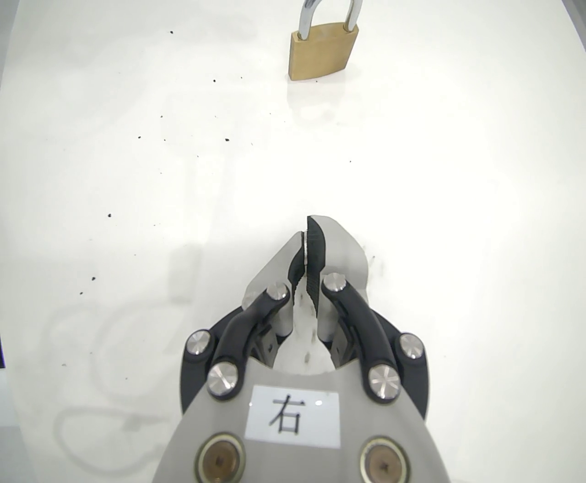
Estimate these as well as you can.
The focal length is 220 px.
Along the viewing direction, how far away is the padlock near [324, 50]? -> Its depth is about 0.139 m.
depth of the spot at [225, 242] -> I'd estimate 0.139 m.
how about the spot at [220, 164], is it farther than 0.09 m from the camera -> yes
